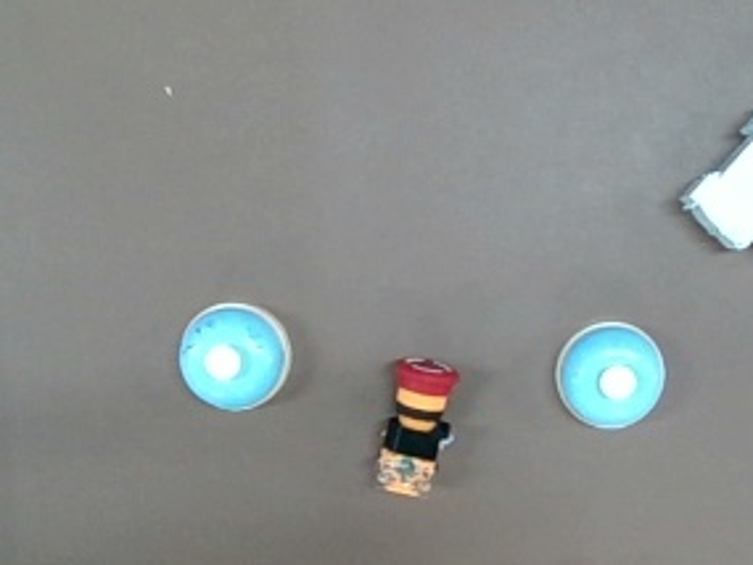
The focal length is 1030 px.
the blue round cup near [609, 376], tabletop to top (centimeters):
4
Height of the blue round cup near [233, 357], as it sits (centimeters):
4
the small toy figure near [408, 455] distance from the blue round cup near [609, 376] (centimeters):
13
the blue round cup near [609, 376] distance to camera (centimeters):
58
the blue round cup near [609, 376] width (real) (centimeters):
6
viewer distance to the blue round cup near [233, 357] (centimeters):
57
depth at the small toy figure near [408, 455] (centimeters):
60
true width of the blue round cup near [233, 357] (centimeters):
6
